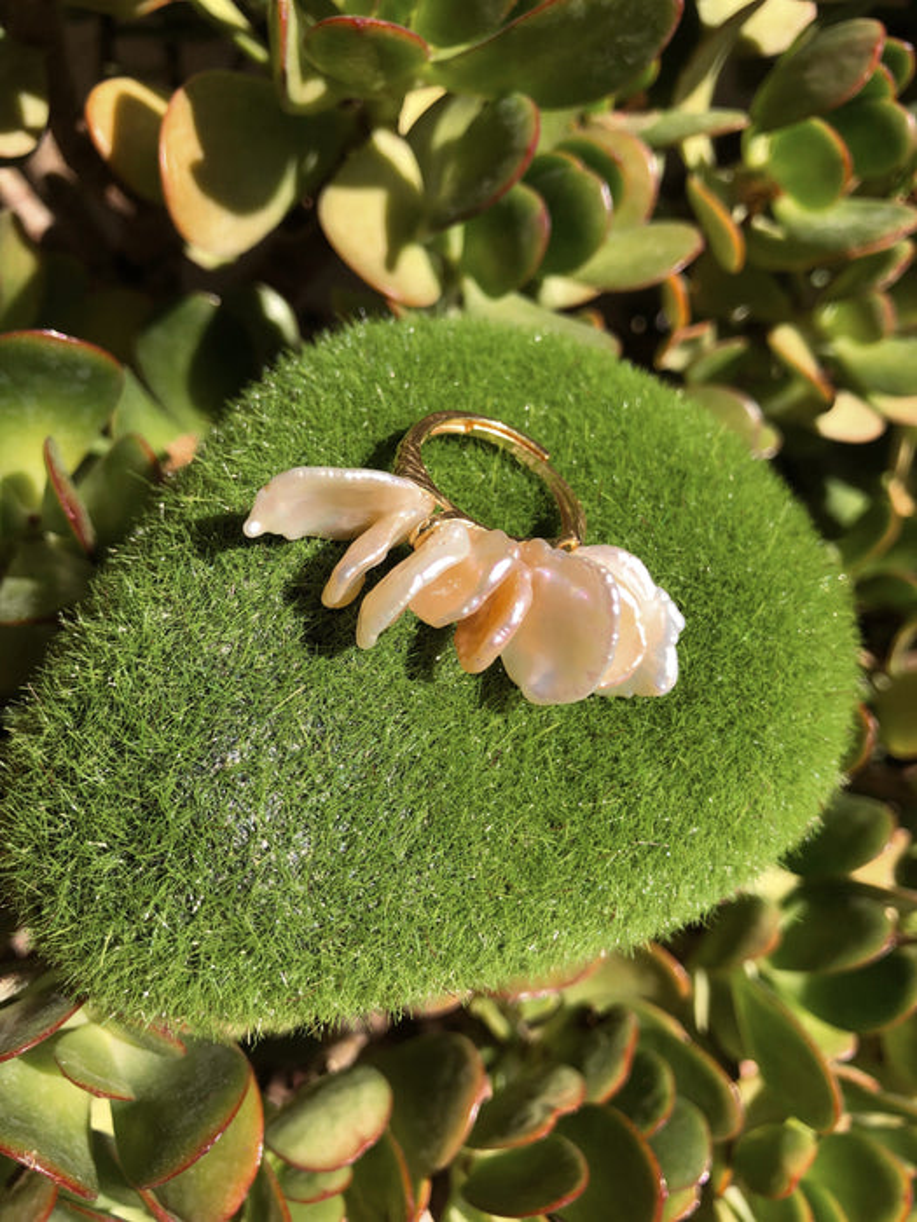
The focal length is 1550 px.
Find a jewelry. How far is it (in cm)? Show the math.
Location: (484, 573)
Edge pixels: (275, 479), (676, 660)
Size in the image = √((676 - 275)² + (660 - 479)²) = 440 px
Actual size ≈ 4.6 cm
Distance = focal length × actual size / size in the image = 1550 × 4.6 / 440 = 16.2 cm
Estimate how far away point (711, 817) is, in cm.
17.7
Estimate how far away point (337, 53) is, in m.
0.179
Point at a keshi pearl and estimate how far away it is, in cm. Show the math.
Location: (330, 501)
Edge pixels: (248, 515), (428, 493)
Size in the image = √((428 - 248)² + (515 - 493)²) = 181 px
Actual size ≈ 1.9 cm
Distance = focal length × actual size / size in the image = 1550 × 1.9 / 181 = 16.3 cm
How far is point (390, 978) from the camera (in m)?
0.168
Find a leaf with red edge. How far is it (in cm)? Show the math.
Location: (179, 1111)
Edge pixels: (124, 1172), (236, 1048)
Size in the image = √((236 - 124)² + (1172 - 1048)²) = 167 px
Actual size ≈ 1.8 cm
Distance = focal length × actual size / size in the image = 1550 × 1.8 / 167 = 16.7 cm
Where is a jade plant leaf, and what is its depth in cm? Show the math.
Location: (234, 161)
Edge pixels: (203, 255), (261, 79)
Size in the image = √((261 - 203)² + (255 - 79)²) = 185 px
Actual size ≈ 2.3 cm
Distance = focal length × actual size / size in the image = 1550 × 2.3 / 185 = 19.3 cm
